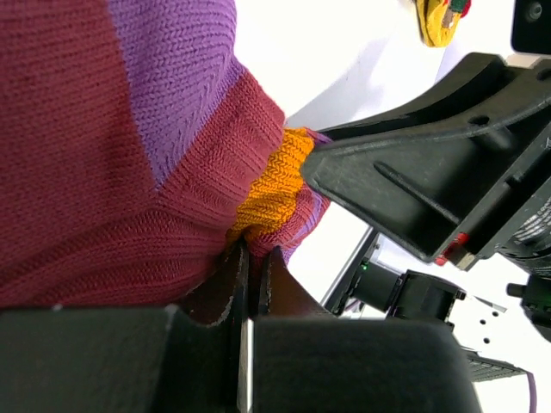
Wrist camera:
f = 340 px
Prompt: How much distance lies between the surface at x=254, y=169 and the surface at x=412, y=163, point to point? (in mm)
Response: around 69 mm

Prompt: How far does the camera sit from the surface at x=448, y=14? (in mm)
Response: around 341 mm

Prompt: Check the photo: how much farther is the surface at x=412, y=163 than the surface at x=125, y=267? (in mm)
Response: around 44 mm

Prompt: For this photo, is the surface at x=419, y=83 or the surface at x=289, y=206 closer to the camera?
Response: the surface at x=289, y=206

Prompt: Report the point-to-point distance between the surface at x=218, y=274 and the surface at x=289, y=206. (in mm)
Response: around 45 mm

Prompt: At what distance from the camera does the surface at x=218, y=274 appear? (in mm)
Response: around 103 mm

Prompt: Quick one: depth of the surface at x=254, y=169? (in mm)
Response: around 122 mm

Prompt: Any idea how far the surface at x=125, y=267 is from the surface at x=448, y=14? (in mm)
Response: around 394 mm

